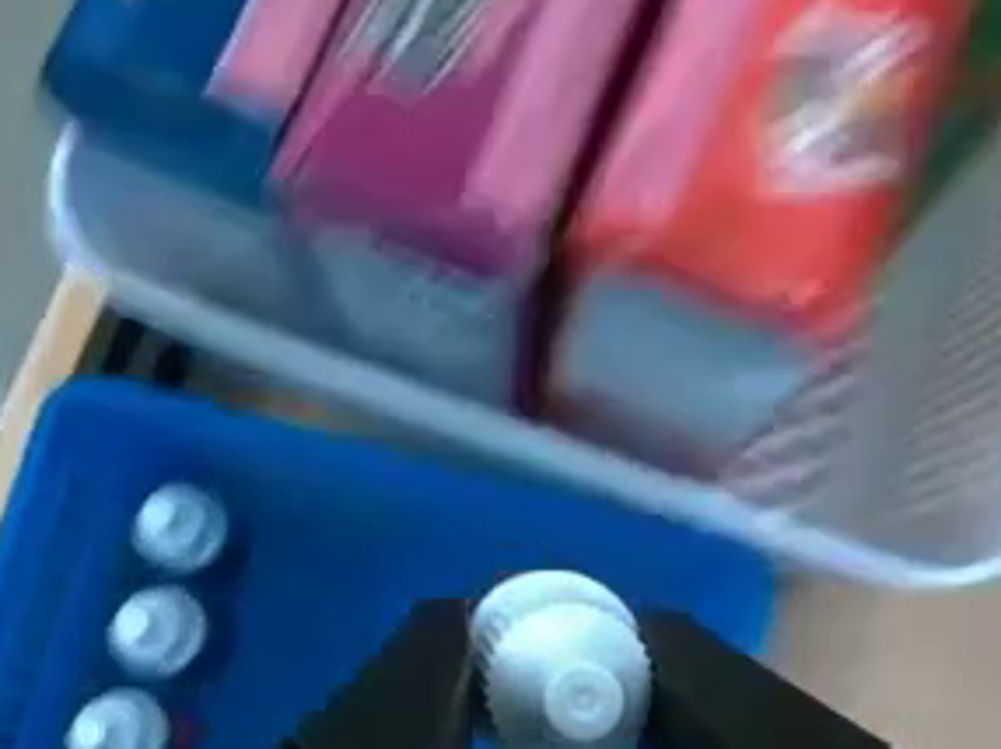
If you traced a finger across the picture starting from its left side, would it hit the white ribbed cap at (551, 624) after the small round white cap at (183, 516)? Yes.
After swapping the positions of the small round white cap at (183, 516) and the white ribbed cap at (551, 624) in an editor, which side of the white ribbed cap at (551, 624) is the small round white cap at (183, 516) on, right or left? Right.
Adding atmospheric haze in post, where far objects fade toward gray, which of the small round white cap at (183, 516) or the white ribbed cap at (551, 624) would fade more toward gray? The small round white cap.
Suppose the small bottle at (124, 729) were placed in the white ribbed cap at (551, 624)'s spot. Would it appear larger in the camera image than it does now? Yes.
